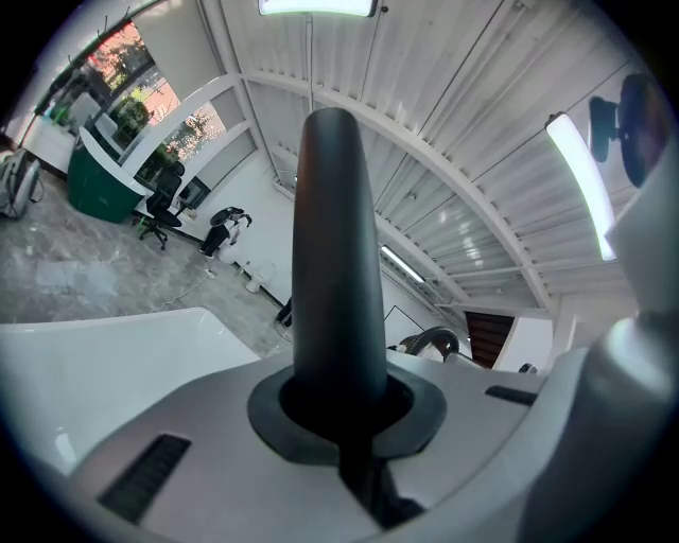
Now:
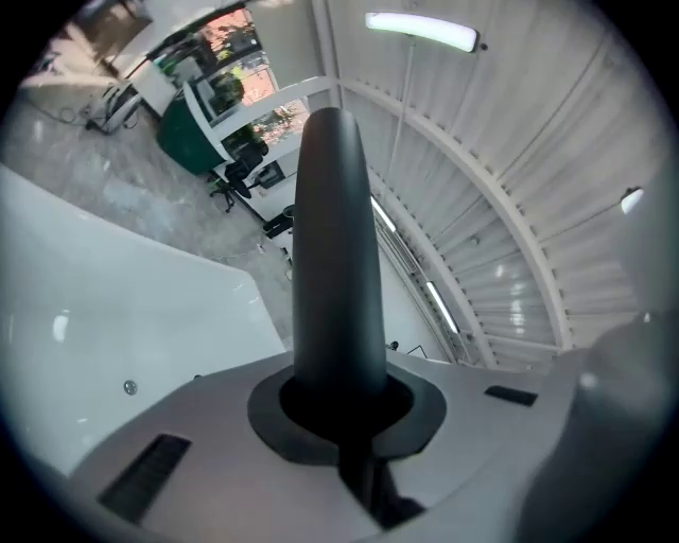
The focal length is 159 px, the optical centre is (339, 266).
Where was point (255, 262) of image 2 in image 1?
[209, 289]
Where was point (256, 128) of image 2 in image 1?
[168, 148]
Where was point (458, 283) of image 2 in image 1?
[410, 239]
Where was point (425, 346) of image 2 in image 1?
[400, 303]
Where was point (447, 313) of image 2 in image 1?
[408, 268]
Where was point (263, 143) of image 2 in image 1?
[177, 163]
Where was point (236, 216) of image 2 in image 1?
[173, 250]
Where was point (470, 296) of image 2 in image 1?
[424, 246]
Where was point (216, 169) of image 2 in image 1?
[138, 207]
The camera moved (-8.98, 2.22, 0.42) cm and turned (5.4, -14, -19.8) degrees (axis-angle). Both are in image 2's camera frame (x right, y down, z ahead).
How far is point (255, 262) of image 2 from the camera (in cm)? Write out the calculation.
Match in image 1: (209, 289)
Lens distortion: too large to triangulate
Estimated depth ≈ 254.6 cm
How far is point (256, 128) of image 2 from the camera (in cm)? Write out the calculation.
Match in image 1: (168, 148)
Lens distortion: too large to triangulate
Estimated depth ≈ 209.4 cm
